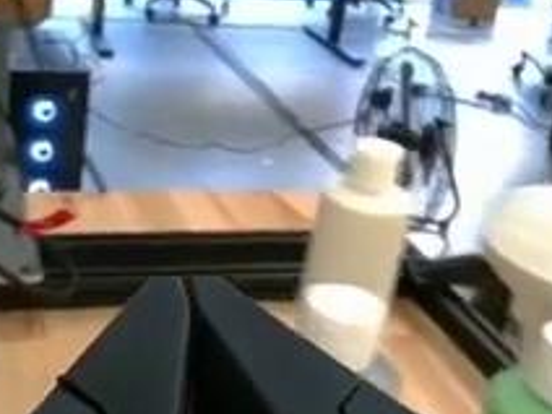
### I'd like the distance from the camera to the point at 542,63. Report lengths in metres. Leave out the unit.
4.333

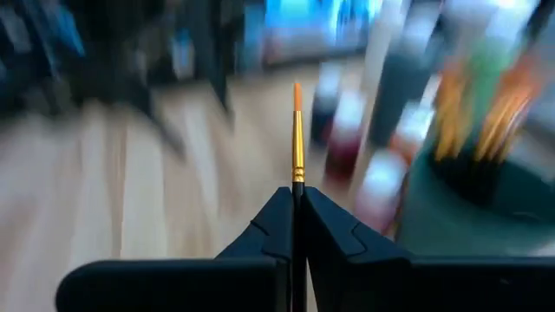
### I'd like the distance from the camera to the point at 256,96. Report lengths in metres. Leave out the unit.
0.486

